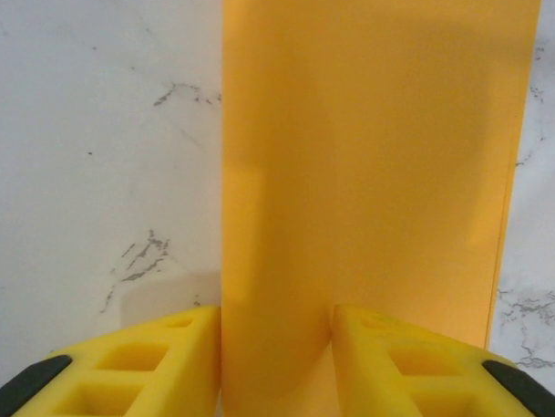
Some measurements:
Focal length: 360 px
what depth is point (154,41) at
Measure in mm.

The camera is 75 millimetres from point (154,41).

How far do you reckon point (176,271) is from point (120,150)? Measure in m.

The distance is about 0.03 metres.

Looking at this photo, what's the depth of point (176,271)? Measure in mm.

Close to 85 millimetres.

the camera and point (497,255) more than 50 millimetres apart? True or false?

true

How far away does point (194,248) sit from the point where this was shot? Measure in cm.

Depth: 9 centimetres.

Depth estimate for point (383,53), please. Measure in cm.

The depth is 9 centimetres.

